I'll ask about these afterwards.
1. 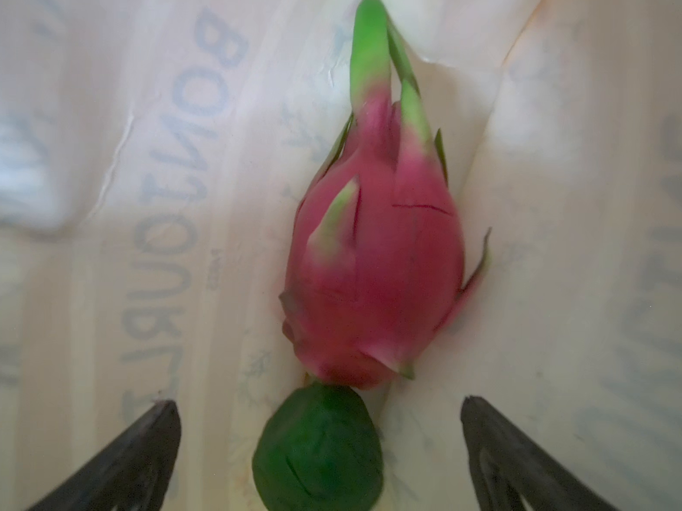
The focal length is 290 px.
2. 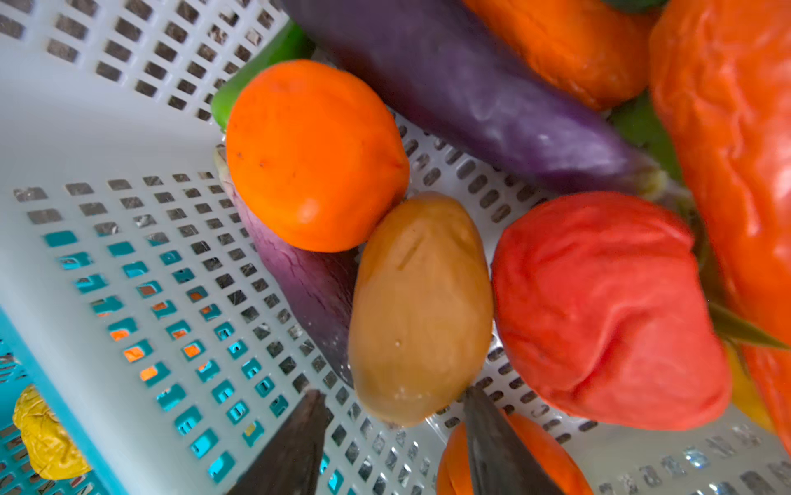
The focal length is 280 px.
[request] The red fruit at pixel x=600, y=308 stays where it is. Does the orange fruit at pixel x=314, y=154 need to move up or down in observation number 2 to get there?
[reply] down
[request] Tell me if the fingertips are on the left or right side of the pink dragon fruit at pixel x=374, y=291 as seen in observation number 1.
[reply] left
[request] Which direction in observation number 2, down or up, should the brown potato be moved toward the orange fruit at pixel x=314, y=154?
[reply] up
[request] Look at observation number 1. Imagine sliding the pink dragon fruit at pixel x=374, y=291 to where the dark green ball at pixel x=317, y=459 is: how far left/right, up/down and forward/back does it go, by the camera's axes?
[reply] left 0.9 inches, down 2.9 inches, forward 0.7 inches
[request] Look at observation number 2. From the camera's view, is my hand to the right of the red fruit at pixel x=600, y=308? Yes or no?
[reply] no
